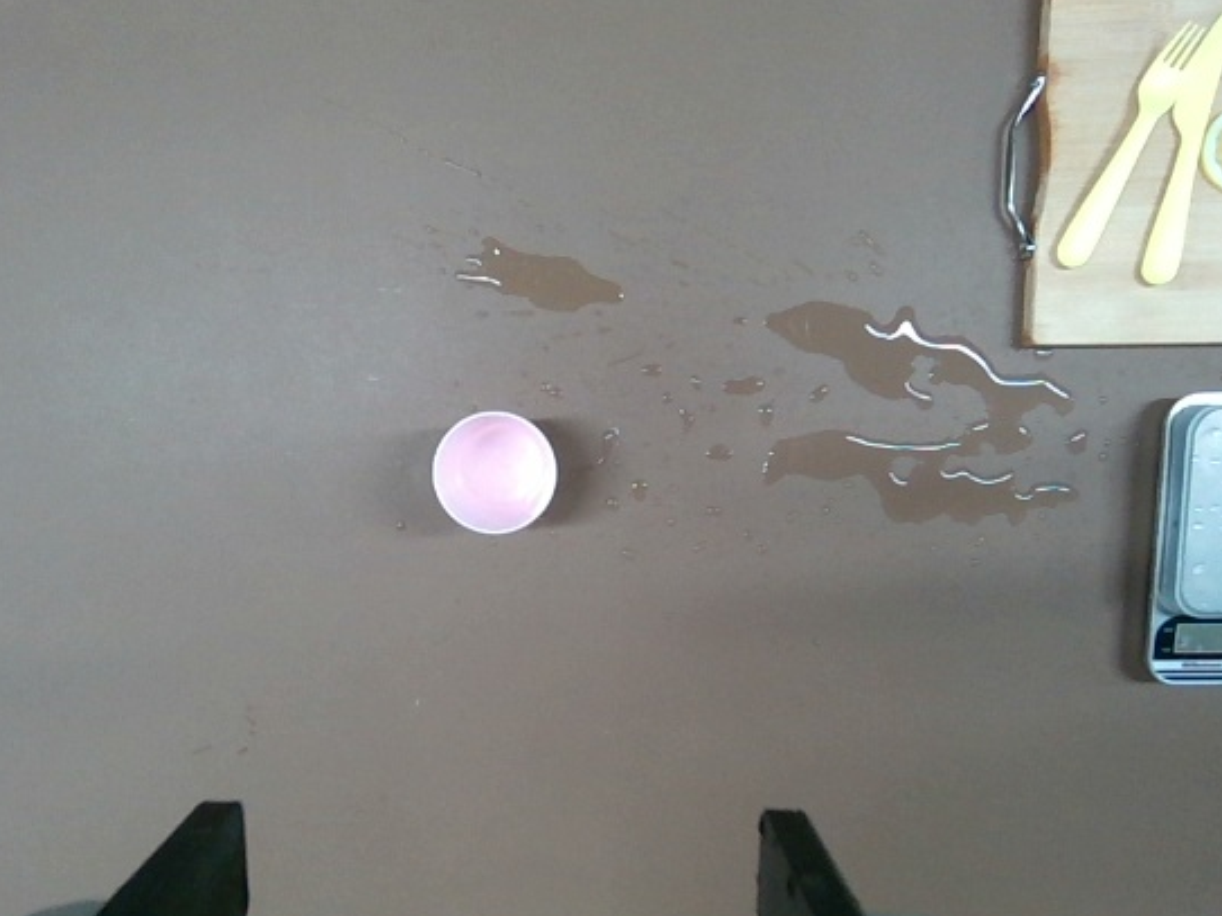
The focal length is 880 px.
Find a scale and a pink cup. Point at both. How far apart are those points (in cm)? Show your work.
Scale: at (1211, 590), depth ≈ 58.3 cm
Pink cup: at (496, 471), depth ≈ 58.5 cm
Gap in the image plane ≈ 48.9 cm
Depth gap = 58.5 - 58.3 = 0.2 cm
Distance = sqrt(gap in the image plane^2 + depth gap^2) = sqrt(48.9^2 + 0.2^2) = 48.9 cm
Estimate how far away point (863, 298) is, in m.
0.598
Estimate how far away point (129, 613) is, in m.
0.646
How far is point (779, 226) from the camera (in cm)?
59.3
